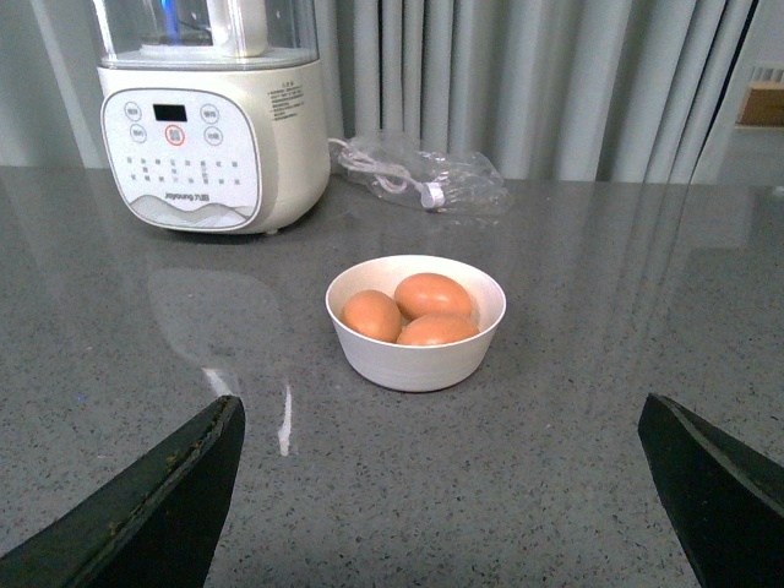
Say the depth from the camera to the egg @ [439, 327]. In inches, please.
11.7 in

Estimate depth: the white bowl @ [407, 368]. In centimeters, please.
28.9 cm

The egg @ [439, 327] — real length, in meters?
0.047 m

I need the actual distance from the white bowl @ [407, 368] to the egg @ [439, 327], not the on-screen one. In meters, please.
0.032 m

